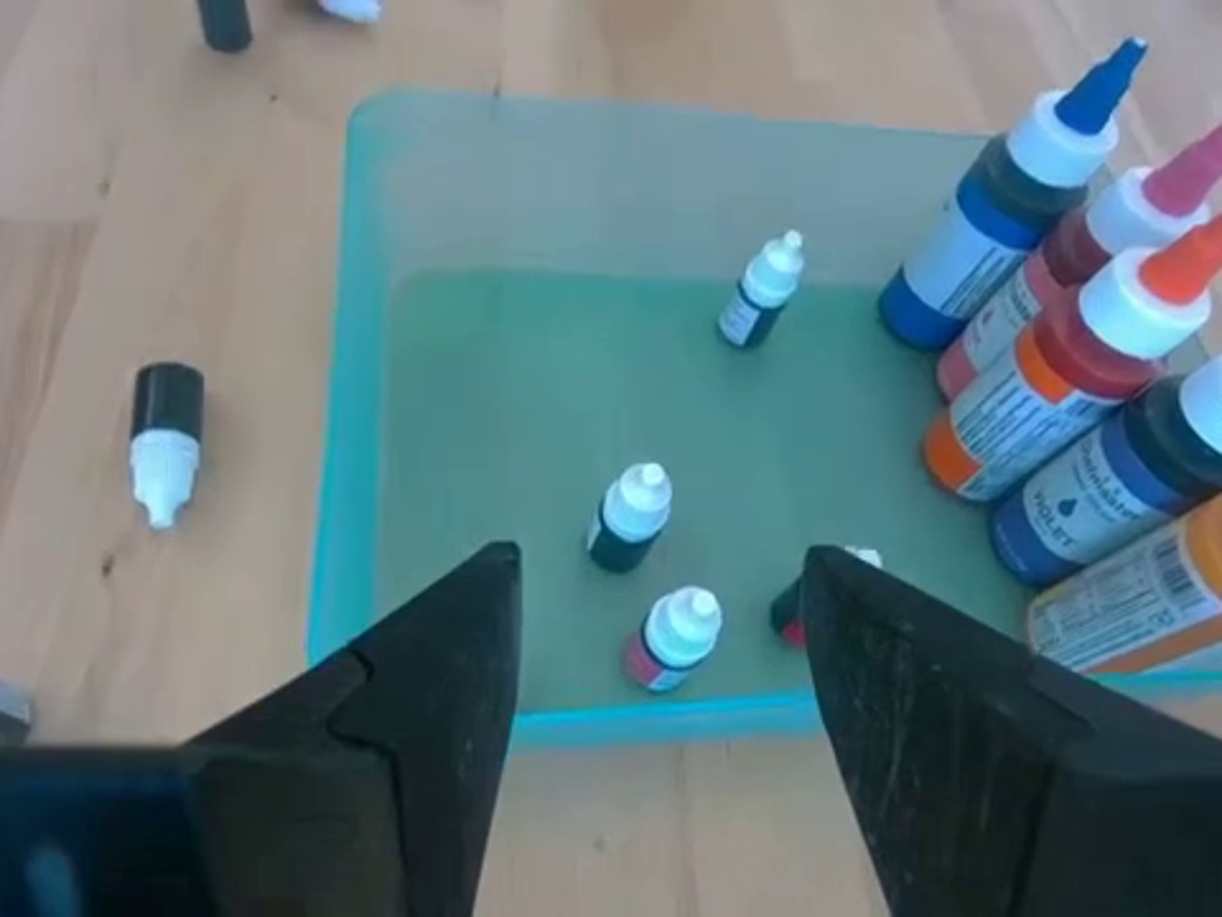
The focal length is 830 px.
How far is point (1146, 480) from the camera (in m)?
0.218
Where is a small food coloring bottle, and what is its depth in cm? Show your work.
Position in the image: (668, 648)
Opposite edges: (648, 615), (699, 662)
Span in pixels = √((699 − 648)² + (662 − 615)²) = 69 px
True span ≈ 1.7 cm
Depth = focal length × true span / span in pixels = 830 × 1.7 / 69 = 20.4 cm
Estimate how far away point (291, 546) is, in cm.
23.8
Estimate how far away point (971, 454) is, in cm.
26.7
